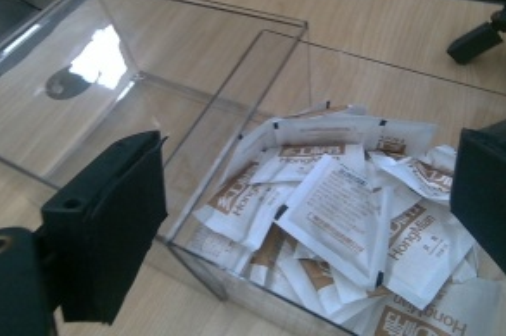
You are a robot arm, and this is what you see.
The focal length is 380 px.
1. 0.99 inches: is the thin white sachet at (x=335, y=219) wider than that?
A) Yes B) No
A)
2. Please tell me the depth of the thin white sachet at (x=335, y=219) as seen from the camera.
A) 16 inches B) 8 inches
B)
